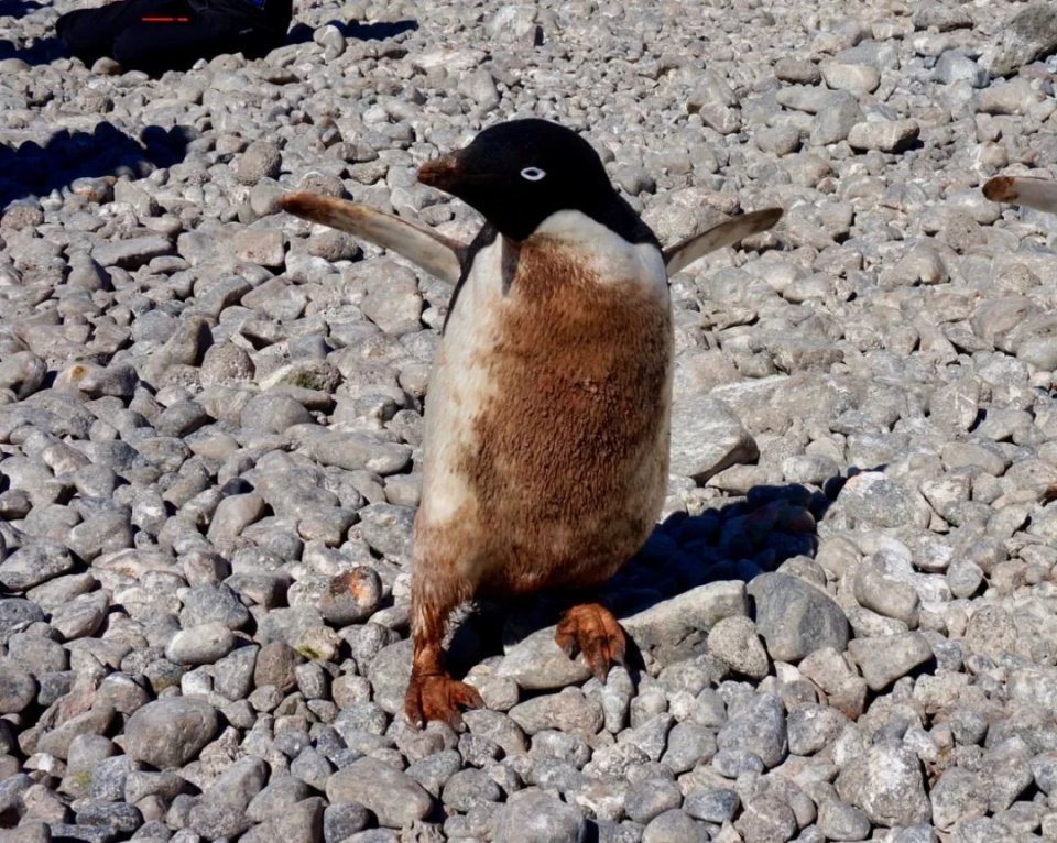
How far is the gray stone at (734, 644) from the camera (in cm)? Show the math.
Opposite edges: (740, 615), (740, 675)
True span ≈ 13.2 cm
Span in pixels = 675 − 615 = 60 px
Focal length ≈ 1440 px
Depth = focal length × true span / span in pixels = 1440 × 13.2 / 60 = 316.8 cm
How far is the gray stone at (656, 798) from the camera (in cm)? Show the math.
Opposite edges: (624, 801), (681, 801)
True span ≈ 11.0 cm
Span in pixels = 681 − 624 = 57 px
Depth = focal length × true span / span in pixels = 1440 × 11.0 / 57 = 277.9 cm
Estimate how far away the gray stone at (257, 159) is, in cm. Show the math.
Opposite edges: (234, 162), (281, 162)
True span ≈ 19.7 cm
Span in pixels = 281 − 234 = 47 px
Depth = focal length × true span / span in pixels = 1440 × 19.7 / 47 = 603.6 cm
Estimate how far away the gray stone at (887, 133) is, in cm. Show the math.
Opposite edges: (848, 133), (919, 137)
True span ≈ 30.3 cm
Span in pixels = √((919 − 848)² + (137 − 133)²) = 71 px
Depth = focal length × true span / span in pixels = 1440 × 30.3 / 71 = 614.5 cm
